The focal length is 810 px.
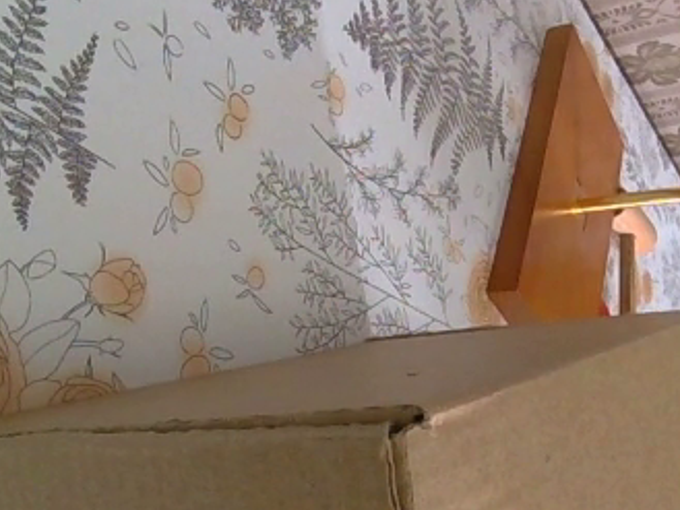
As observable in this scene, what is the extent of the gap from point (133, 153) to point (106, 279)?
3.9cm

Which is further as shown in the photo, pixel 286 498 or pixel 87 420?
pixel 87 420

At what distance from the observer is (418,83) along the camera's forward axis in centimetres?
38.7

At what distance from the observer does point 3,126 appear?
0.210m

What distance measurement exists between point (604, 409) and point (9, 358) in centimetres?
14.4

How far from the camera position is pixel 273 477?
0.107 m

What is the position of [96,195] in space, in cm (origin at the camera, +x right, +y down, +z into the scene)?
(-6.8, -1.7, 23.1)

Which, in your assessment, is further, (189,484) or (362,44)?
(362,44)

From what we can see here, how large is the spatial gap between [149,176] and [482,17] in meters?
0.271

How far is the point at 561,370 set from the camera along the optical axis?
0.132m

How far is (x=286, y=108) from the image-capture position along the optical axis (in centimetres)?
30.4

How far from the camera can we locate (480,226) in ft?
1.408

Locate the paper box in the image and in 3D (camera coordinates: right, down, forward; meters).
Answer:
(234, 484), at (-0.015, 0.032, 0.111)

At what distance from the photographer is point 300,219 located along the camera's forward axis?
0.305 meters

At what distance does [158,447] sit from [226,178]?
6.48 inches

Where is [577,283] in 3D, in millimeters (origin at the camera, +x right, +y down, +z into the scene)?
(148, 18, 493)

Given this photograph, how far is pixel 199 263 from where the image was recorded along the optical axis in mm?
261
